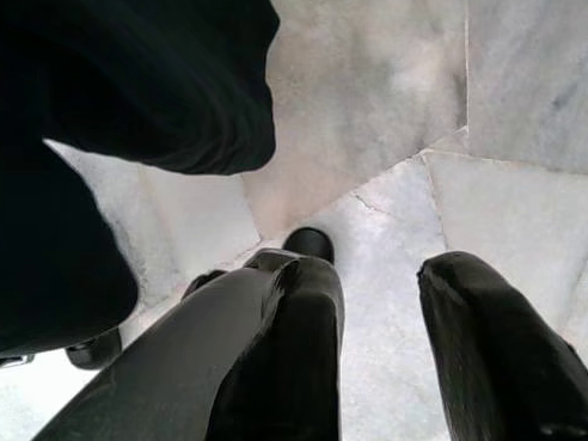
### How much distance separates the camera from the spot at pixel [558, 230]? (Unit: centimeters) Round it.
61 centimeters.

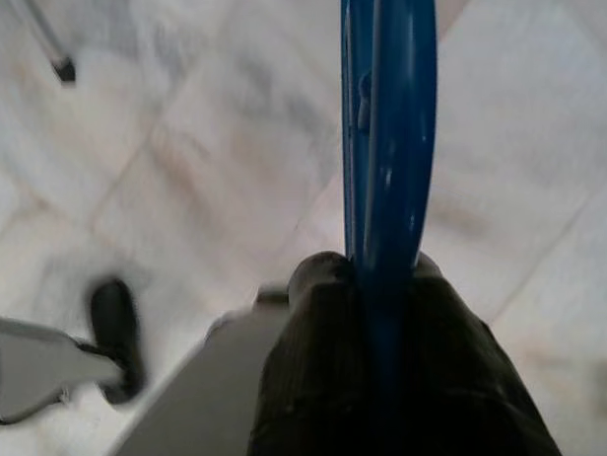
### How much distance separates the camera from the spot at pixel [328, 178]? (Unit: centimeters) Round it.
62 centimeters.

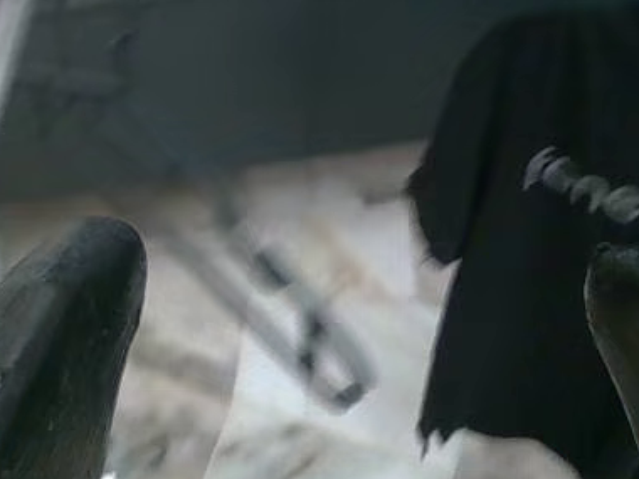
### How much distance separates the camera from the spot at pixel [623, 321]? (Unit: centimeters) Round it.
9 centimeters.

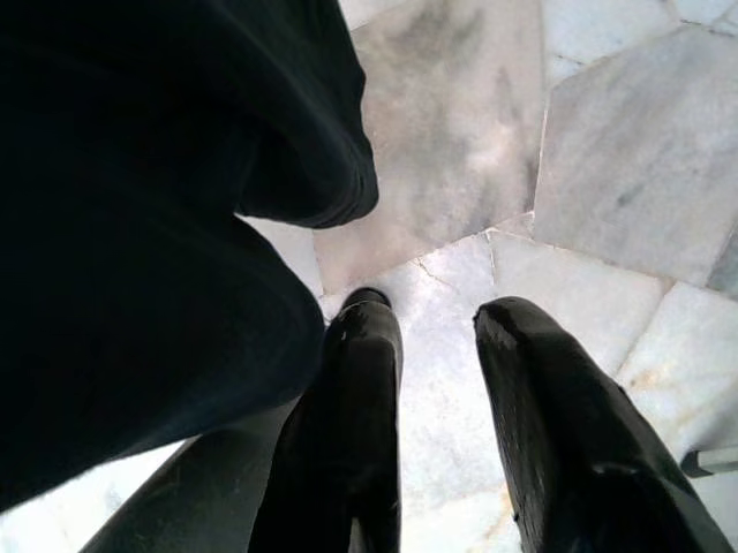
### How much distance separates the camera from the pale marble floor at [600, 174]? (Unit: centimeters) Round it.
63 centimeters.

